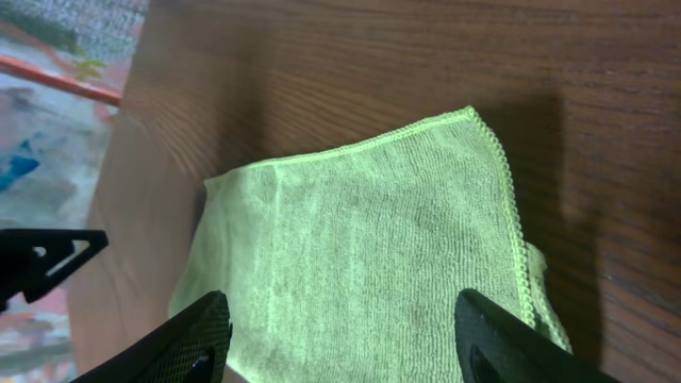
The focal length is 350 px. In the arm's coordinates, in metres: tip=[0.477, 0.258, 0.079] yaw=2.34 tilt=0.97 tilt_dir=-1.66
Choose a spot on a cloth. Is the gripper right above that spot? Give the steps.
Cloth: pixel (351, 232)
Going straight down, the gripper lands at: (467, 302)
Error right in the picture: about -0.066 m
Error up in the picture: about 0.036 m
Picture right, in the arm's axes = (cos(yaw), sin(yaw)) = (cos(2.34), sin(2.34)) = (-0.696, 0.718)
Picture up, in the arm's axes = (-sin(yaw), cos(yaw)) = (-0.718, -0.696)
Move = error right * picture right + error up * picture up = -0.066 * (-0.696, 0.718) + 0.036 * (-0.718, -0.696) = (0.020, -0.072) m
New position = tip + move = (0.477, 0.258) + (0.020, -0.072) = (0.497, 0.186) m
Distance to move = sqrt(0.020^2 + (-0.072)^2) = 0.075 m
Lined up (within 0.02 m)? 0.075 >= 0.02, so no
